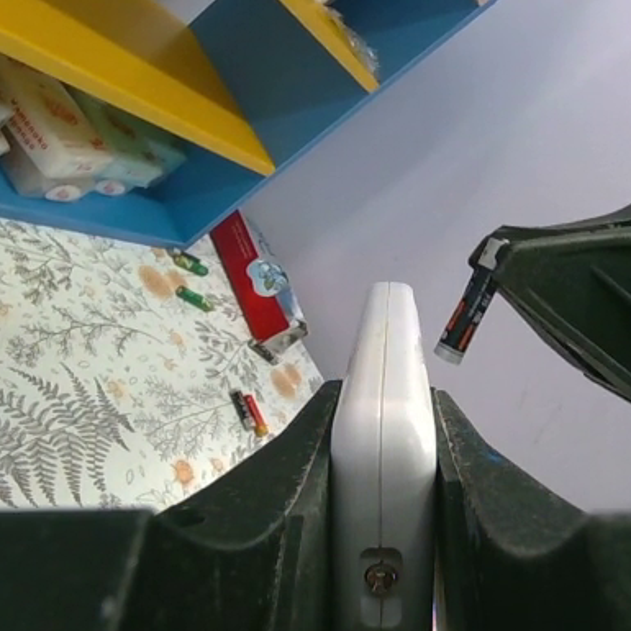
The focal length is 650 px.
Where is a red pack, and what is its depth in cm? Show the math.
Position in the image: (269, 305)
Opposite edges: (235, 292), (284, 272)
Size in pixels = sqrt((284 - 235)^2 + (292 - 272)^2) = 53 px
Real size: about 6.2 cm
Depth = focal length * real size / size in pixels = 650 * 6.2 / 53 = 76.0 cm
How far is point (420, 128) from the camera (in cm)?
84.4
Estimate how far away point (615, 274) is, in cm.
22.1
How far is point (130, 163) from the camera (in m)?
0.57
